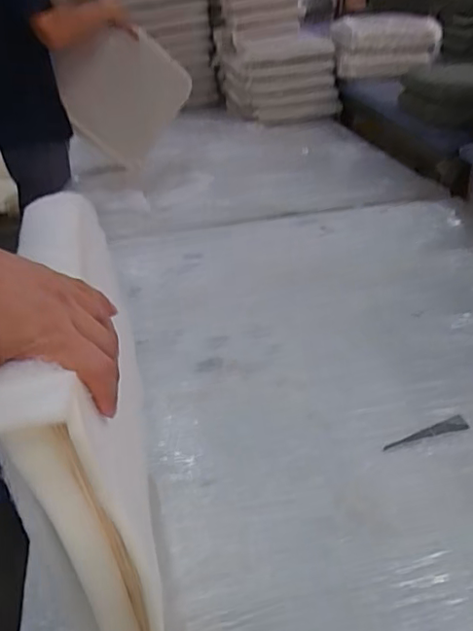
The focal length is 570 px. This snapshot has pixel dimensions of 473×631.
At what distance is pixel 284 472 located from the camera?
873mm

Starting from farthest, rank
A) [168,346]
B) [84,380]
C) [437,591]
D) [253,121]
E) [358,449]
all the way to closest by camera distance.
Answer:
[253,121], [168,346], [358,449], [437,591], [84,380]

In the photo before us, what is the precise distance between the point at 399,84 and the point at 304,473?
182.5 centimetres

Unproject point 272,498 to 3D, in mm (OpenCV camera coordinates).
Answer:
(53, 272, 830)

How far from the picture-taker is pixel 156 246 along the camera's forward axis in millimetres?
1621

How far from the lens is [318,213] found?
1.72 metres

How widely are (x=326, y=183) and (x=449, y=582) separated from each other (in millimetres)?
1402

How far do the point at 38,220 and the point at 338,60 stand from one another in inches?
88.08

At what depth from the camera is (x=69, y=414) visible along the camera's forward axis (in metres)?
0.33

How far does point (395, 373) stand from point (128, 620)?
2.330 ft

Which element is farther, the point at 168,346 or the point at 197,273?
the point at 197,273

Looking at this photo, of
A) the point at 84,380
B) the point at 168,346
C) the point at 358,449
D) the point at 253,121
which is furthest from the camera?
the point at 253,121

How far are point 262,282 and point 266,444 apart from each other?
0.58 metres

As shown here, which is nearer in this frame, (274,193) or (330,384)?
(330,384)

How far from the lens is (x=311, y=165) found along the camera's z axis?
6.715ft

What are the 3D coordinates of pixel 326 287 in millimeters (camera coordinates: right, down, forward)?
(216, -66, 1384)

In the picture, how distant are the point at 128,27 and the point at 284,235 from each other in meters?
1.11

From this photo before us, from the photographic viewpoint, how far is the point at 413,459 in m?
0.88

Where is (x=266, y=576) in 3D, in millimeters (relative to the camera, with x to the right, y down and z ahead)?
(39, 337, 714)

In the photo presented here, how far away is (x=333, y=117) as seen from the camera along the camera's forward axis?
267.8 centimetres

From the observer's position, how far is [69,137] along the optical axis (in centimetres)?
211.7

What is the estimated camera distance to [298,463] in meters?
0.89
